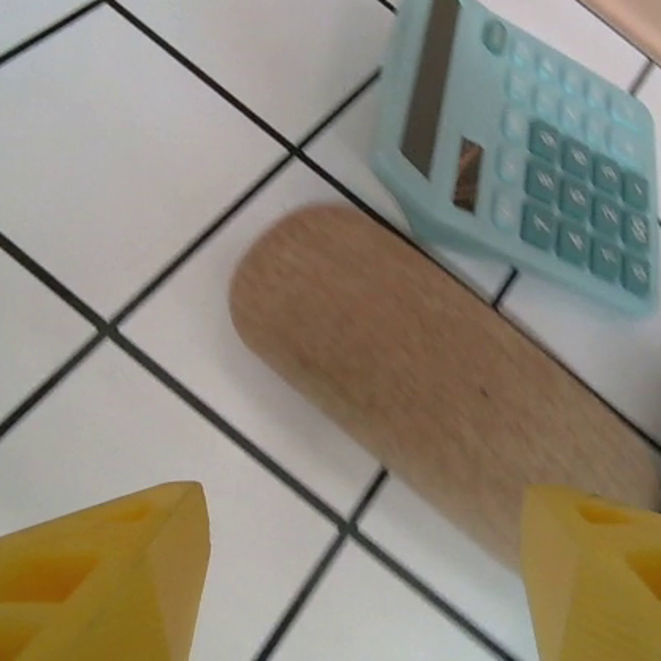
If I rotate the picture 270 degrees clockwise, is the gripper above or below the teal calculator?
Below
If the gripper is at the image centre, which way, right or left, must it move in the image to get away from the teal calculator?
Left
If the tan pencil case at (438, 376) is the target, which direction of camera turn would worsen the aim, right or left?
Left
